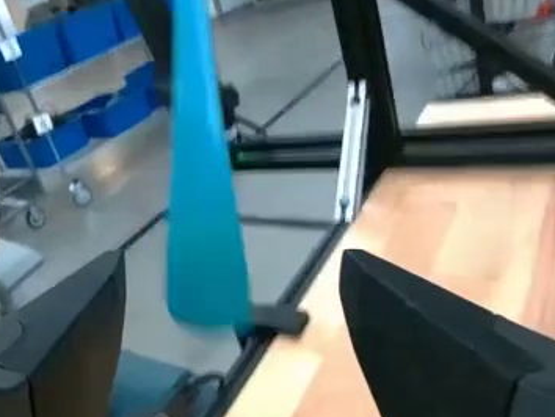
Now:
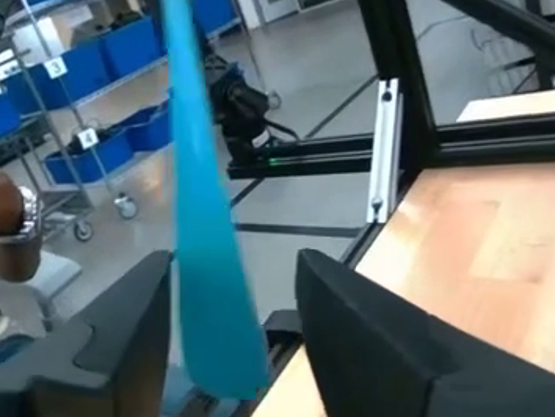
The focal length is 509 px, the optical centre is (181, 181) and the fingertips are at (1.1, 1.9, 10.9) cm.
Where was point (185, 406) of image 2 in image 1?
[170, 400]
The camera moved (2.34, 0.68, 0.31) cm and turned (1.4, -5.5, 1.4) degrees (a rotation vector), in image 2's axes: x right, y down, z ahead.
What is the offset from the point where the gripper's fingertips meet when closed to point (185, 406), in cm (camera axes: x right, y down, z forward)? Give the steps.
In image 1: (170, 400)
Lens distortion: small
Corrected for the turn = (170, 400) rotated by (-1.4, 5.5, -1.4) degrees = (225, 415)
Shift in x = 225 - 185 = 40 px
Pixels from centre = 225 - 181 = 44 px
Depth = (focal length × move right - pixels from centre × move ahead) / shift = (509 × 2.34 - 44 × 0.31) / 40 = (1191.06 - 13.64) / 40 = 1177.42 / 40 = 29.4 cm
Right of the camera = (x - centre x) × depth / focal length = (185 - 181) × 29.4 / 509 = 0.2 cm
Down from the camera = (y - centre y) × depth / focal length = (406 - 181) × 29.4 / 509 = 13.0 cm
From the fingertips = (right, down, depth) - fingertips = (0.2, 13.0, 29.4) - (1.1, 1.9, 10.9) = (-0.9, 11.1, 18.5) cm
Between the fingers? no
